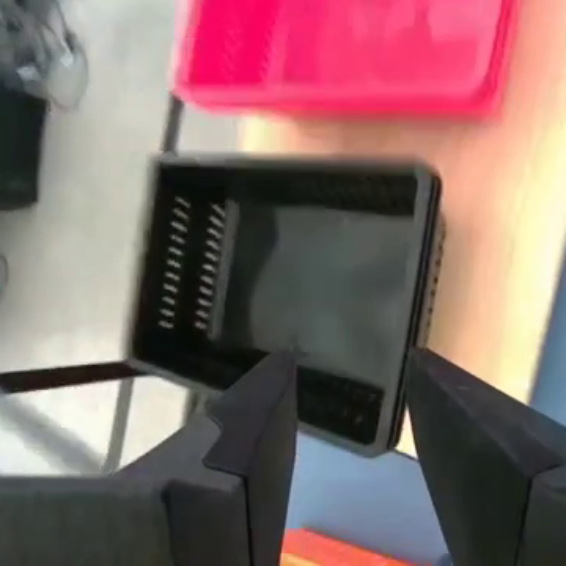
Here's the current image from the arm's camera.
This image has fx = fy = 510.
Operator: Need the left-right offset of the black basket at (291, 250) wrt the fingertips.
Robot: The horizontal offset in the image from the tool tip to the black basket at (291, 250) is 18 mm left.
Operator: How far must I push the gripper forward so the fingertips line up with the red basket at (343, 57)?
Robot: Projected onto the approach axis, the distance from the fingertips to the red basket at (343, 57) comes to 201 mm.
Operator: How much should the hand move up or down, in its own frame, to line up with the red basket at (343, 57)?
Robot: Viewed through the wrist-mounted camera, the red basket at (343, 57) is displaced vertically from the gripper's boresight by 79 mm up.
